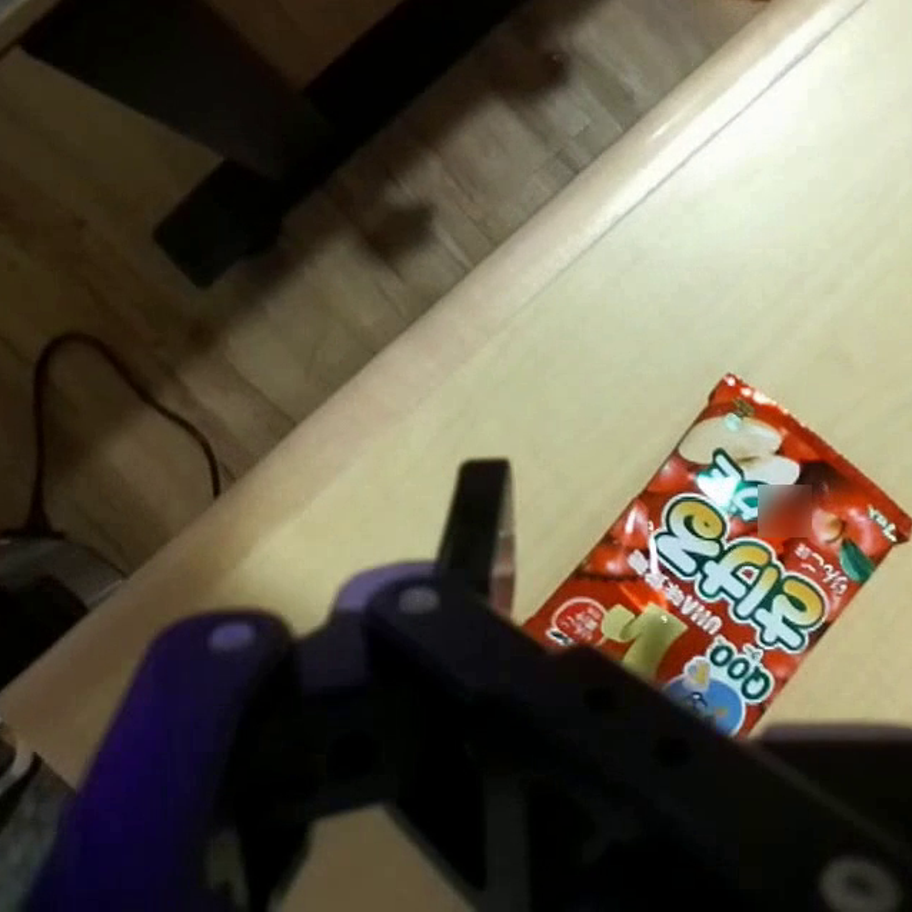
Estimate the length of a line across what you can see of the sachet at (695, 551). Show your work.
True size ~ 9.5 cm
Opposite edges: (630, 499), (816, 647)
Size in pixels = sqrt((816 - 630)**2 + (647 - 499)**2) = 238 px
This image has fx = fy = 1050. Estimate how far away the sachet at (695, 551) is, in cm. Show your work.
Distance = focal length * true size / size in pixels = 1050 * 9.5 / 238 = 41.9 cm
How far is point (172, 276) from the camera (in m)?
1.18
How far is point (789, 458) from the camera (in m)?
0.42
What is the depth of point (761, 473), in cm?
41.2
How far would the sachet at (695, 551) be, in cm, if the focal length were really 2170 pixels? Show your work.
Distance = focal length * true size / size in pixels = 2170 * 9.5 / 238 = 86.6 cm
